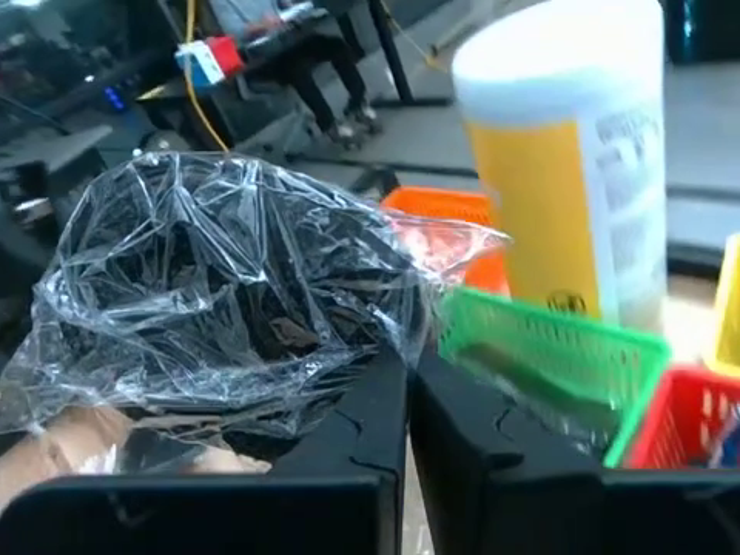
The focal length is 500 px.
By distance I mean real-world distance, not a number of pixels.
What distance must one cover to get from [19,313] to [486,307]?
0.46 meters

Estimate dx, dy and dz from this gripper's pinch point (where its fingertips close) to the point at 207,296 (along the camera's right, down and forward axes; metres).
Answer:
(-0.047, -0.014, 0.007)

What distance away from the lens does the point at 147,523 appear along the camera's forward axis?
0.116 ft

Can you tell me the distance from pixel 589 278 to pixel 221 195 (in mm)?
247

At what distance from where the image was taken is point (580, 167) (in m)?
0.26

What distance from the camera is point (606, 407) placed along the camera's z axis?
1.022ft

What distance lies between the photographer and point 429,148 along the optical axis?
9.048 ft

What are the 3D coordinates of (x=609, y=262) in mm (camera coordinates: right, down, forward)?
(141, -9, 295)

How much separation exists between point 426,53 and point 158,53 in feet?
6.50

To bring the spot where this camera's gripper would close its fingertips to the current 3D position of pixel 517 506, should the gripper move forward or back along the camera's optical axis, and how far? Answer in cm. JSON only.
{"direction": "back", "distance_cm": 5.9}

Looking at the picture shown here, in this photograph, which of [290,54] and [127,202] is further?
[290,54]

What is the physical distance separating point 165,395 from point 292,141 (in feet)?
11.99

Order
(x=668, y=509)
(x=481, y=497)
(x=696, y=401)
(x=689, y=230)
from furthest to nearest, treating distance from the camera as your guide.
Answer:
(x=689, y=230)
(x=696, y=401)
(x=481, y=497)
(x=668, y=509)

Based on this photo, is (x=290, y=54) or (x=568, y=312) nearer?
(x=568, y=312)

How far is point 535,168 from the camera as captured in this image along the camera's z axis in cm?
26.7

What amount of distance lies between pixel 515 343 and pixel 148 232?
290 millimetres

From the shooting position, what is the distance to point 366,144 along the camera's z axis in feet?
10.26

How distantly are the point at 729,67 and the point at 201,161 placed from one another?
2.87m

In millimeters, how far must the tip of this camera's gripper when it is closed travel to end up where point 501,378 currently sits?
245

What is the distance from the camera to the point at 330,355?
109 millimetres

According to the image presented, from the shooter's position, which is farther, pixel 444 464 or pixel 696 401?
pixel 696 401

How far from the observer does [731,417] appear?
0.25 metres

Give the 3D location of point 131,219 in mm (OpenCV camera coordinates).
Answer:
(-61, -15, 126)

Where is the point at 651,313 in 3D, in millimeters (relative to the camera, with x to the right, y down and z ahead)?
(186, 24, 332)

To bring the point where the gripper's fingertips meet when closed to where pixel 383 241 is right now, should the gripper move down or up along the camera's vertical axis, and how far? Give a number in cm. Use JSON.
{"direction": "up", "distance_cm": 2.6}

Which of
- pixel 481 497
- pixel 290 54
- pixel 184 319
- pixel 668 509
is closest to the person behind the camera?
pixel 668 509

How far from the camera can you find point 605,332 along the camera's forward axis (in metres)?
0.30
